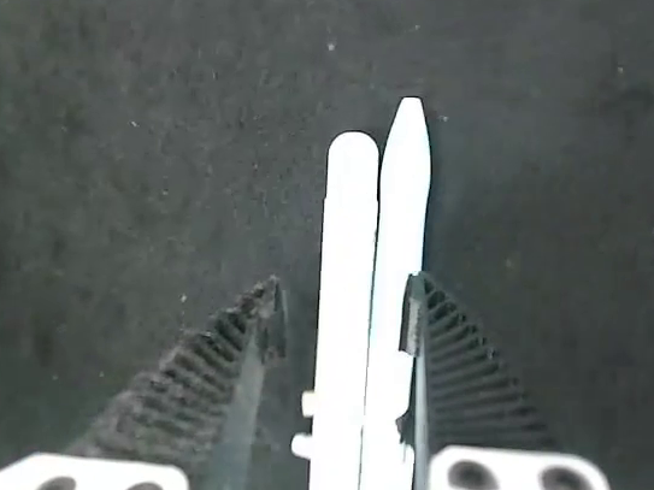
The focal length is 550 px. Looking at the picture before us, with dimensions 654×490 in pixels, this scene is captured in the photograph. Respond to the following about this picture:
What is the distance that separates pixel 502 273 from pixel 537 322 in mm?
16

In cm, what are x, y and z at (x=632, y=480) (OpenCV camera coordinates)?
(8.3, 6.4, 15.1)

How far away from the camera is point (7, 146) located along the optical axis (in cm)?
13.7

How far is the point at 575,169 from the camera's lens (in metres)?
0.138

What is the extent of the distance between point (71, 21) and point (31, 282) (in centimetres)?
6.7

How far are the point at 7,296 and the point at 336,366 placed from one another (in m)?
0.088

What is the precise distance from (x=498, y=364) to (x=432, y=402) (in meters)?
0.016

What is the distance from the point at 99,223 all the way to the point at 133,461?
76 millimetres

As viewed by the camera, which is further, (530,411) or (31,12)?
(31,12)

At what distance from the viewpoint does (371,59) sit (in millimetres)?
134

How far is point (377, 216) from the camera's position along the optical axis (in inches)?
5.27

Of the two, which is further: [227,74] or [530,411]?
[227,74]

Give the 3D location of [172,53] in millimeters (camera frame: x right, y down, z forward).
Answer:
(-38, -47, 134)

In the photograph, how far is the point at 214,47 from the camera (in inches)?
5.25

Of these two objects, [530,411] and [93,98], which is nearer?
[530,411]

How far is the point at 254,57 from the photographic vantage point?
13.4 cm

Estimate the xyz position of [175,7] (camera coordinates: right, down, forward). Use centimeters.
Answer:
(-3.7, -5.8, 13.2)

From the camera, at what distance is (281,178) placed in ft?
0.453

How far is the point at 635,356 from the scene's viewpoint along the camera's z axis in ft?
0.478

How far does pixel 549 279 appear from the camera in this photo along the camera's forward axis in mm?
142

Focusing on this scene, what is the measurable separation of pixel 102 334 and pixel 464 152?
0.345 feet
